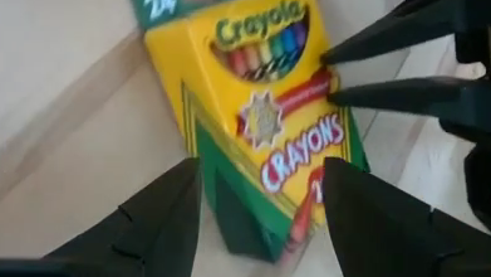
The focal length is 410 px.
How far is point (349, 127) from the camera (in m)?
0.19
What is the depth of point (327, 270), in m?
0.20
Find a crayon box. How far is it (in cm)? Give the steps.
Pixel: (237, 50)
Edge pixels: (225, 1), (300, 243)
Apparent span = √((300 − 225)² + (243 − 1)²) = 253 px
Actual span ≈ 9.6 cm
Distance = focal length × actual span ÷ apparent span = 410 × 9.6 ÷ 253 = 15.6 cm
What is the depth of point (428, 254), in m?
0.06
